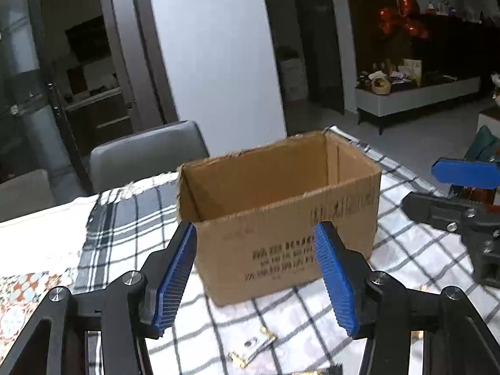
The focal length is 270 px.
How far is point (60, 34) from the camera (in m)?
2.572
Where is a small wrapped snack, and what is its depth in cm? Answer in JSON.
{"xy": [254, 344], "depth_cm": 25.9}
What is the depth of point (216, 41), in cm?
131.6
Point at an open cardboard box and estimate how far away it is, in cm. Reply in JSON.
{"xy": [280, 211], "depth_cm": 26.7}
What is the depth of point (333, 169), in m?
0.415
